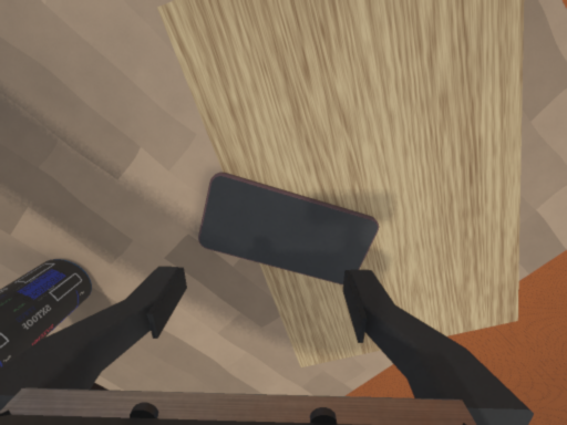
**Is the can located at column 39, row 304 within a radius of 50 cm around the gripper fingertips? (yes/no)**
Yes

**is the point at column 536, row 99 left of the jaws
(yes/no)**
No

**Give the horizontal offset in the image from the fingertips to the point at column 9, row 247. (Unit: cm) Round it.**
Left: 26 cm

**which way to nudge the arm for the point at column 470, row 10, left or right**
Right

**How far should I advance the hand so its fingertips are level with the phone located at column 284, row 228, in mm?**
120 mm

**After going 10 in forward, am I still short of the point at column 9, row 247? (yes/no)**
No

